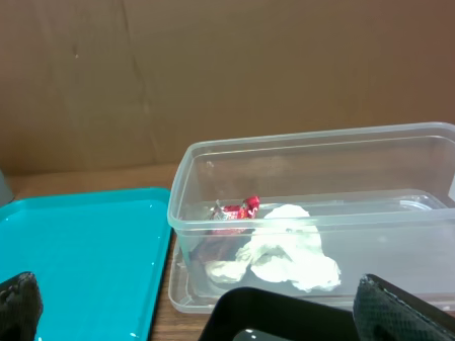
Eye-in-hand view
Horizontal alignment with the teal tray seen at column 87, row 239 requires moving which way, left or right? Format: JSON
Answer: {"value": "left"}
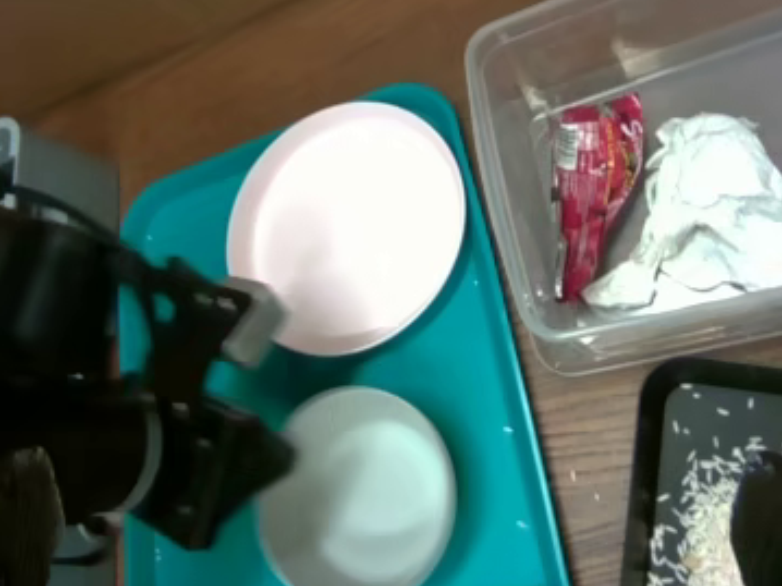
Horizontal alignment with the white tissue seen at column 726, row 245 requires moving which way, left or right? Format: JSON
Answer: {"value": "right"}
